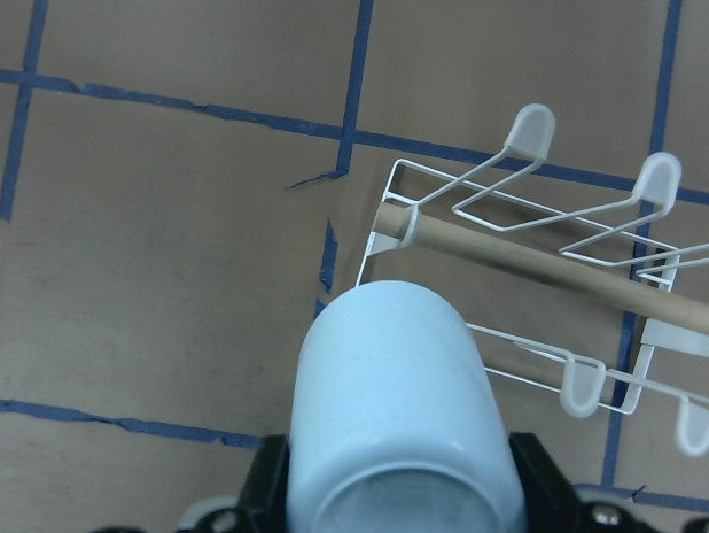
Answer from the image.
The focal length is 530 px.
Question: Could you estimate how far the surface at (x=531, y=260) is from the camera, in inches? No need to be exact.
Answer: approximately 9 in

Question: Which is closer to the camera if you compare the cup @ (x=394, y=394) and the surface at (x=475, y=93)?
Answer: the cup @ (x=394, y=394)

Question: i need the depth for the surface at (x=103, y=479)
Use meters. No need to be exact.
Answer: approximately 0.39 m

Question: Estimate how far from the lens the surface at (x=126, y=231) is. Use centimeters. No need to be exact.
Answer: approximately 39 cm

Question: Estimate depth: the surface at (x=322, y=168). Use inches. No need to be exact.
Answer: approximately 16 in

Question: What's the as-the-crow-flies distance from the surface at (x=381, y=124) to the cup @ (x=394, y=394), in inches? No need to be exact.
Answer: approximately 12 in

